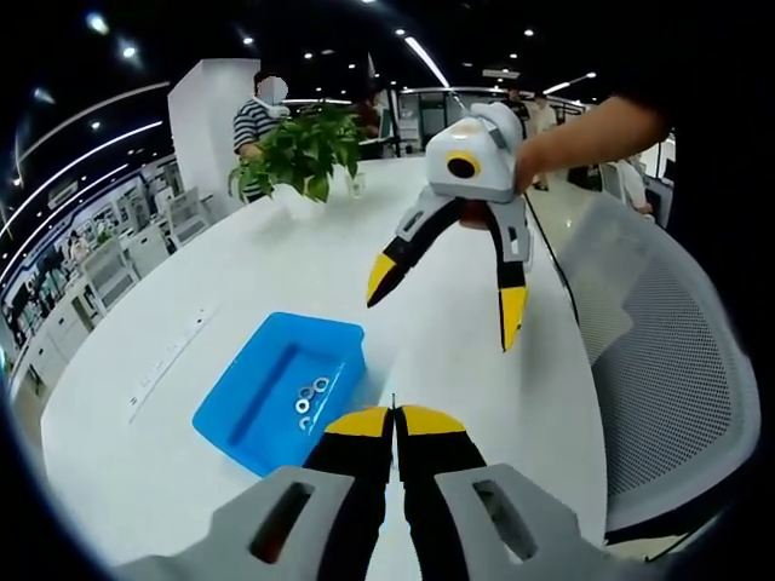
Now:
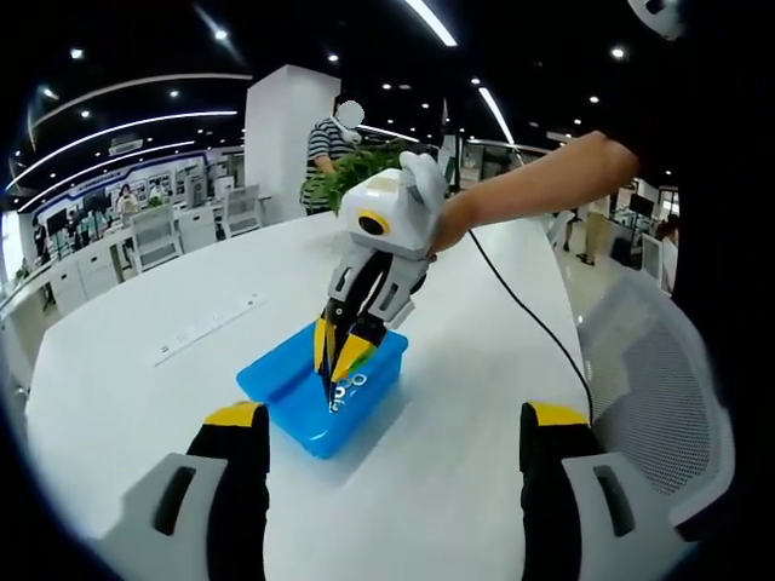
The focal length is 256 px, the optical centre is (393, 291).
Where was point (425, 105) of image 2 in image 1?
[351, 66]
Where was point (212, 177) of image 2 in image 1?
[153, 193]
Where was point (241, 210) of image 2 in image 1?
[186, 216]
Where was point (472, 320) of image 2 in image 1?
[436, 278]
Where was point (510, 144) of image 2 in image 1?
[446, 88]
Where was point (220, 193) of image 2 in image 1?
[162, 206]
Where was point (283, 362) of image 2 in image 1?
[238, 386]
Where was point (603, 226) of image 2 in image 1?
hidden
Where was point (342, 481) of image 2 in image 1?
hidden
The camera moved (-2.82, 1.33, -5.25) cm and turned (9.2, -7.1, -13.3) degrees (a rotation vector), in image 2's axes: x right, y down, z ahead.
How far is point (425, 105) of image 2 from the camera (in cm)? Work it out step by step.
In image 1: (351, 66)
Lens distortion: too large to triangulate
Estimated depth ≈ 406.6 cm
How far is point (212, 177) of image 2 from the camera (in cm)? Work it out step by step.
In image 1: (153, 193)
Lens distortion: too large to triangulate
Estimated depth ≈ 363.8 cm
